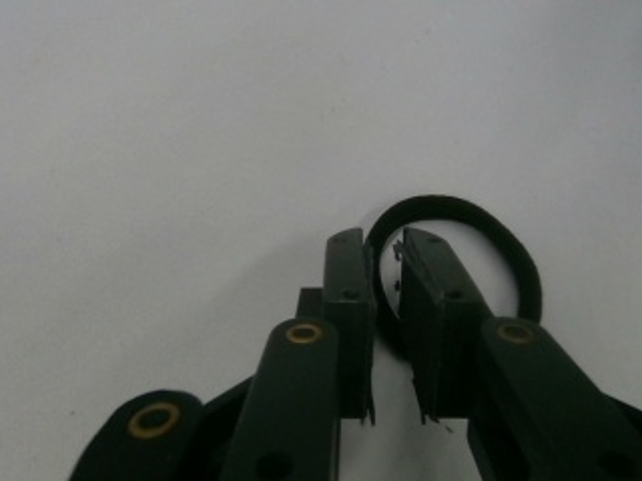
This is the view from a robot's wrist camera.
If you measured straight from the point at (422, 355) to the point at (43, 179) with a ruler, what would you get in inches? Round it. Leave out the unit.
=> 5
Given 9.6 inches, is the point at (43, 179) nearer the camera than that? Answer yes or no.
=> yes
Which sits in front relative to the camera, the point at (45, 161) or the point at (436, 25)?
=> point at (45, 161)
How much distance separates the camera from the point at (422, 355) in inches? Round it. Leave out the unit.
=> 3
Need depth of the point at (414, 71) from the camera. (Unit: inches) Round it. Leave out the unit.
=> 6
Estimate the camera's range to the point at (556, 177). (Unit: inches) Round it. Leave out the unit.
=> 5
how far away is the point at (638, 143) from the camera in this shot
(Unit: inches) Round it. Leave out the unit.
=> 5
